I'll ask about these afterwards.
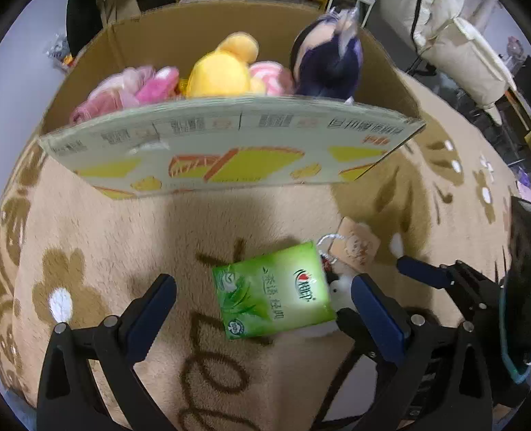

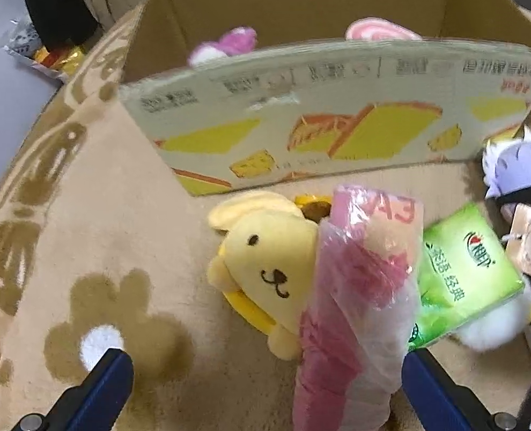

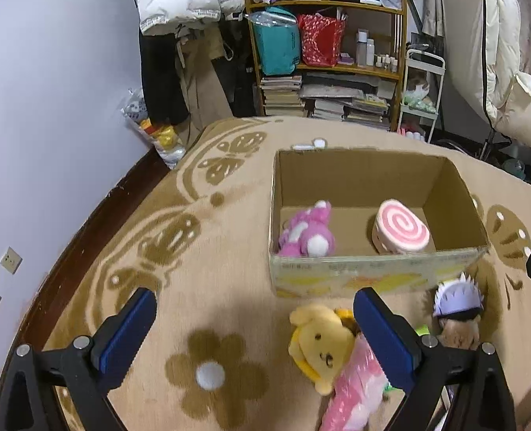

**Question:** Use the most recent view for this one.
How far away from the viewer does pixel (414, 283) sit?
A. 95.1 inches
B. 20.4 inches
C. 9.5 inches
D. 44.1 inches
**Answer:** C. 9.5 inches

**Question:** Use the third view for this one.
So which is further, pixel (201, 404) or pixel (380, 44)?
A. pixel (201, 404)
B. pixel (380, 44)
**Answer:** B. pixel (380, 44)

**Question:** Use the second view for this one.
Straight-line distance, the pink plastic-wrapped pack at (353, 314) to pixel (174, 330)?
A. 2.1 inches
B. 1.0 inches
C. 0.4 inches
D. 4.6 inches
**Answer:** D. 4.6 inches

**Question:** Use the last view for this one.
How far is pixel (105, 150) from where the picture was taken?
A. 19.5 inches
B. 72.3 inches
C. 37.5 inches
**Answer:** C. 37.5 inches

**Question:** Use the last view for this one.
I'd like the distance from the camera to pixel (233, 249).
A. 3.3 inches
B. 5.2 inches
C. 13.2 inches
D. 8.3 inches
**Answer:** C. 13.2 inches

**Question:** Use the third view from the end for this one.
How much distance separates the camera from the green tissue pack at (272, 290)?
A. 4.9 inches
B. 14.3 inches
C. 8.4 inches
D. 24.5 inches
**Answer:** A. 4.9 inches

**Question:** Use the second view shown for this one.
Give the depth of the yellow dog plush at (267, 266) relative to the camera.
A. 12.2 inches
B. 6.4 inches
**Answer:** B. 6.4 inches

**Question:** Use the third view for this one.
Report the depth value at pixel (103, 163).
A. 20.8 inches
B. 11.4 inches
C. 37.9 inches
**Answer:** C. 37.9 inches

